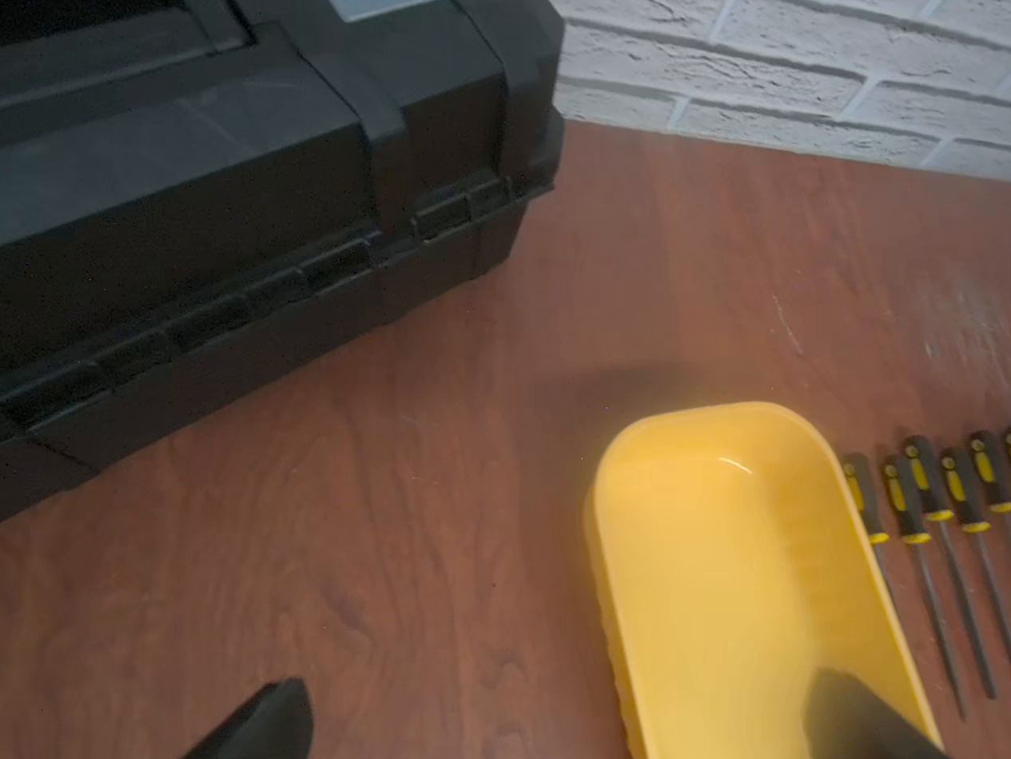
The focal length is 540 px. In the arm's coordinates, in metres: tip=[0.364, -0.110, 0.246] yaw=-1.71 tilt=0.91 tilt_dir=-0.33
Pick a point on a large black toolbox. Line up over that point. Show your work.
Large black toolbox: pixel (141, 145)
Spot straight below the gripper: (464, 658)
Offset right in the picture ≈ -0.134 m
Offset up in the picture ≈ 0.155 m
Picture right, in the arm's axes = (cos(yaw), sin(yaw)) = (cos(-1.71), sin(-1.71)) = (-0.139, -0.990)
Picture up, in the arm's axes = (-sin(yaw), cos(yaw)) = (0.990, -0.139)
Move = offset right × picture right + offset up × picture up = -0.134 × (-0.139, -0.990) + 0.155 × (0.990, -0.139) = (0.172, 0.111) m
Goal = tip + move = (0.364, -0.110) + (0.172, 0.111) = (0.536, 0.001) m
Distance to move = √(0.172² + 0.111²) = 0.205 m
Already lined up (within 0.02 m)? 0.205 ≥ 0.02, so no
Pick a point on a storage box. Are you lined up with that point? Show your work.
Storage box: pixel (722, 561)
Spot straight below the gripper: (464, 658)
Offset right in the picture ≈ 0.168 m
Offset up in the picture ≈ 0.054 m
Picture right, in the arm's axes = (cos(yaw), sin(yaw)) = (cos(-1.71), sin(-1.71)) = (-0.139, -0.990)
Picture up, in the arm's axes = (-sin(yaw), cos(yaw)) = (0.990, -0.139)
Move = offset right × picture right + offset up × picture up = 0.168 × (-0.139, -0.990) + 0.054 × (0.990, -0.139) = (0.030, -0.174) m
Goal = tip + move = (0.364, -0.110) + (0.030, -0.174) = (0.394, -0.284) m
Distance to move = √(0.030² + (-0.174)²) = 0.177 m
Lined up (within 0.02 m)? 0.177 ≥ 0.02, so no
